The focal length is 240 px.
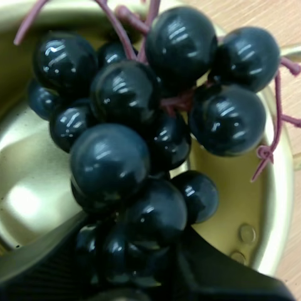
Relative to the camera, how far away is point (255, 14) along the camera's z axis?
16.9cm

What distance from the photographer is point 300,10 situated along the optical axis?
0.176m

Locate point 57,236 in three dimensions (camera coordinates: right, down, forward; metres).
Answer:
(-0.033, 0.031, 0.087)

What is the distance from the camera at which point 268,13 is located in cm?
17.1

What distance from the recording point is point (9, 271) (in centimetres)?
6.0

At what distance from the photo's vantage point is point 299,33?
7.04 inches

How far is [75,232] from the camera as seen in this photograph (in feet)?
0.306

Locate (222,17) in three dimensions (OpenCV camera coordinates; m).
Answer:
(0.049, -0.090, 0.164)

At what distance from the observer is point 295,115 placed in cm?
18.8

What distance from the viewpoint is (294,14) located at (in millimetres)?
175

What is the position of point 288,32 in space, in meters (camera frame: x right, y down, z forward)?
(0.103, -0.088, 0.177)

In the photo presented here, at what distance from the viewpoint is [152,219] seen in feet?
0.250
